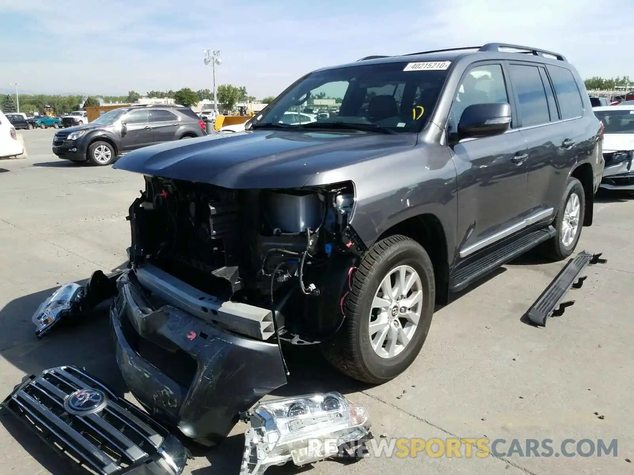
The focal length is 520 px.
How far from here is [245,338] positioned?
2502 mm

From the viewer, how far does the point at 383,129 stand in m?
3.46

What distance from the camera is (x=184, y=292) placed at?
280 centimetres

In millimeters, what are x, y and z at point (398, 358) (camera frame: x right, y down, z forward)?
(496, 737, 3141)

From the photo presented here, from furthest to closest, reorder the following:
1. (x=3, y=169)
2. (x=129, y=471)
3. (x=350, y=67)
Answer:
(x=3, y=169), (x=350, y=67), (x=129, y=471)

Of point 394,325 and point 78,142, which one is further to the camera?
point 78,142

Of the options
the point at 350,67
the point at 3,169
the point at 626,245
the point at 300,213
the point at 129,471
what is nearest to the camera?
the point at 129,471

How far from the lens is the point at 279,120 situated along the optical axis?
13.7 feet

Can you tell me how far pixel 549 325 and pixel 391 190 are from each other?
2026mm

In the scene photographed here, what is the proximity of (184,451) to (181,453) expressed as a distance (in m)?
0.03

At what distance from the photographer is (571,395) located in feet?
9.96

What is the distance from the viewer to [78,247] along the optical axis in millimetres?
5965

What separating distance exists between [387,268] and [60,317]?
249 cm

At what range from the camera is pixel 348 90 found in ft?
13.2

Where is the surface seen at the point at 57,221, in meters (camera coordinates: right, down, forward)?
(-3.61, -0.23, 7.21)

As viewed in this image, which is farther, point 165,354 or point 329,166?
point 165,354

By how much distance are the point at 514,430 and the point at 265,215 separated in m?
1.73

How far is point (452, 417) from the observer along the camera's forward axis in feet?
9.30

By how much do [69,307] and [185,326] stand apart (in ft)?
5.41

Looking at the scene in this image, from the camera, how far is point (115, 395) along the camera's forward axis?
2.74 metres

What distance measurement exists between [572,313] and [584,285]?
810 millimetres

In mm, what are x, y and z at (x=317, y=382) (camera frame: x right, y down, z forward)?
(4, 892, 3180)

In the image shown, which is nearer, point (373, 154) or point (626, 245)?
point (373, 154)
